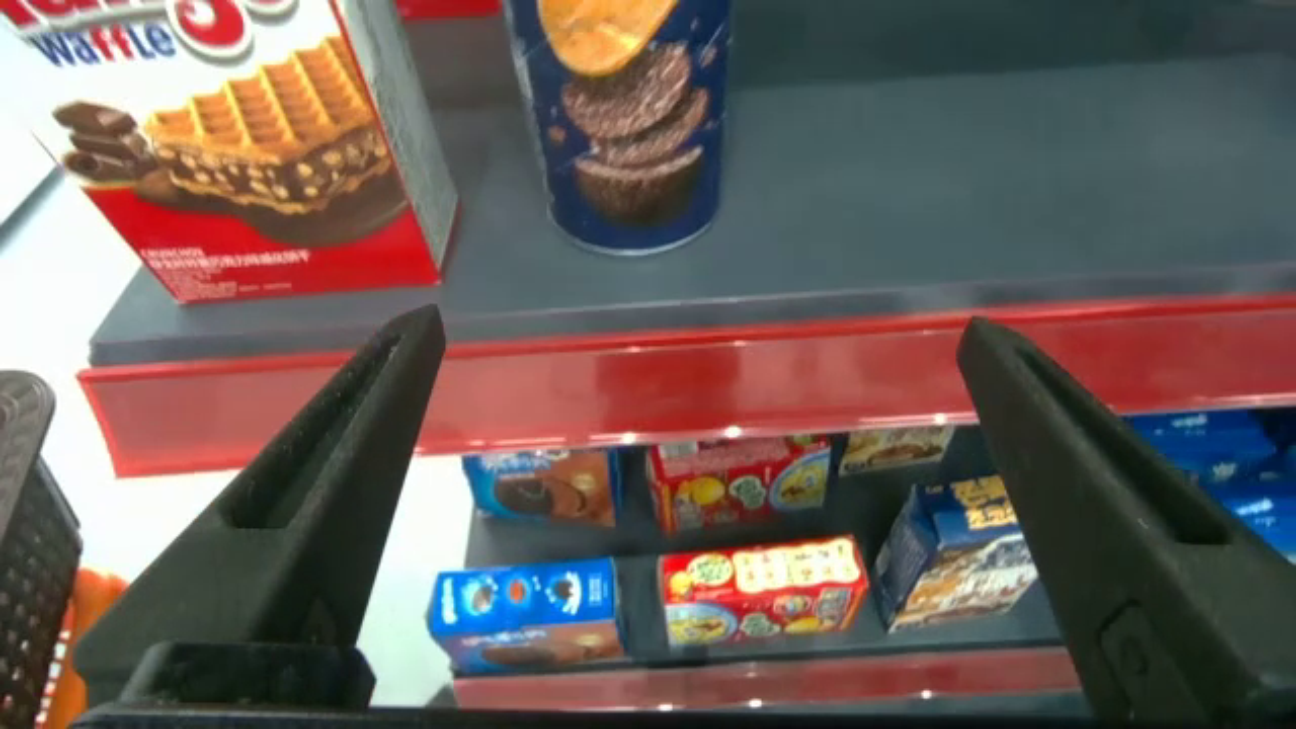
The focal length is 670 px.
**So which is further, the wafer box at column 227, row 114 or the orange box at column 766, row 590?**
orange box

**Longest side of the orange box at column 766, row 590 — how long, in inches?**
5.6

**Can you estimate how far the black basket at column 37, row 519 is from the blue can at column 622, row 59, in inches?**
12.7

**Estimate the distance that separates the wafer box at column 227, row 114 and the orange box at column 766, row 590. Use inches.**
16.6

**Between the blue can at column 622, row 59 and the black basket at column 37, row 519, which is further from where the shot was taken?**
black basket

